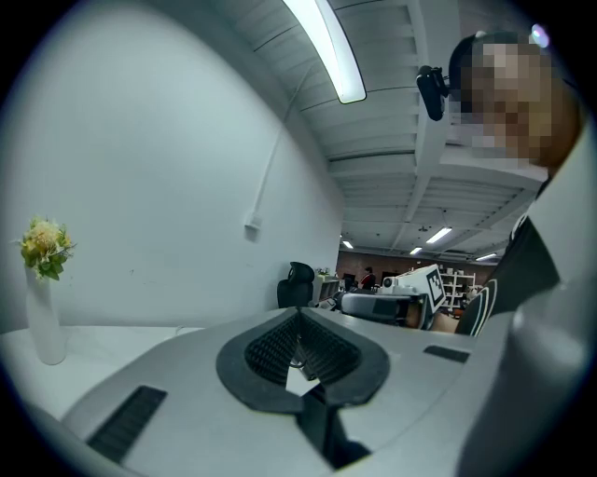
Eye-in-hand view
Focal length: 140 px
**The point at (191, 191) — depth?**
Its depth is about 52 cm.

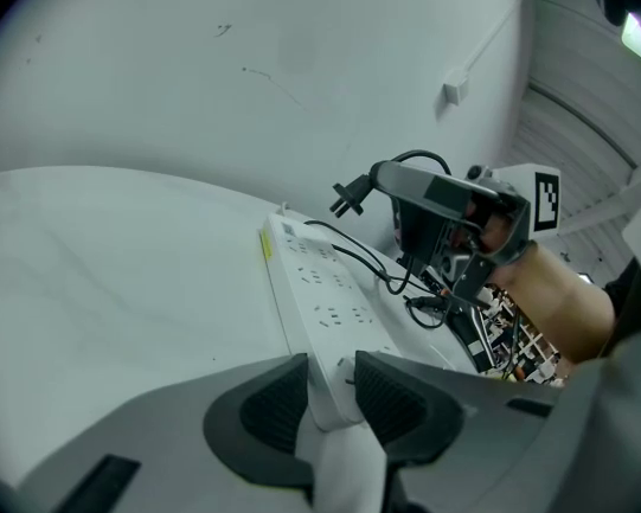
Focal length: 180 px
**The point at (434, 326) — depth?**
Its depth is about 31 cm.

